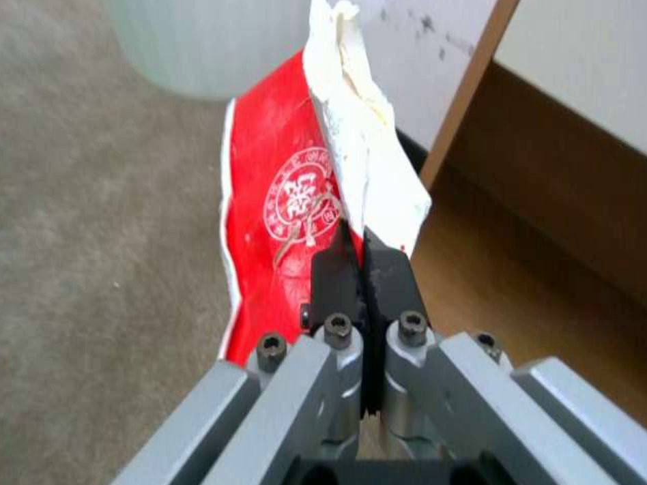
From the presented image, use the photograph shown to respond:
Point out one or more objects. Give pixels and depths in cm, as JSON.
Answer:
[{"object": "tissue", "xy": [364, 134], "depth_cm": 12.9}]

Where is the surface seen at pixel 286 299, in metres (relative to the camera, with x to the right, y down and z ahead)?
(-0.016, 0.019, 0.145)

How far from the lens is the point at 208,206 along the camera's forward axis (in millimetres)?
482

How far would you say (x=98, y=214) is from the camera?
42.4 centimetres

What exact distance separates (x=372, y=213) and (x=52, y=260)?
406 millimetres

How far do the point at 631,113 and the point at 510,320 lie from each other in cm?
24.1

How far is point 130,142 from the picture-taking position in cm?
50.7

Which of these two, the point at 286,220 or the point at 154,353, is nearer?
the point at 286,220

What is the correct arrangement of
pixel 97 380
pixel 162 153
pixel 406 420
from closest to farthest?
pixel 406 420 < pixel 97 380 < pixel 162 153

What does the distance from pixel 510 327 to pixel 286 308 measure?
372 millimetres

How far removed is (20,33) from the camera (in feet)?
1.852

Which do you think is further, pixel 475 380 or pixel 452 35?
pixel 452 35

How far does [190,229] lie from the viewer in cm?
45.2

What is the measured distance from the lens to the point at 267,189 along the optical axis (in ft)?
0.569

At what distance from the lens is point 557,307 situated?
1.510ft

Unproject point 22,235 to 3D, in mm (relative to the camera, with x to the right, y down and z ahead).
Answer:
(-348, -6, 381)

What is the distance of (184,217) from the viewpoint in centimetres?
46.0

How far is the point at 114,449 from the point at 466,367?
342 millimetres
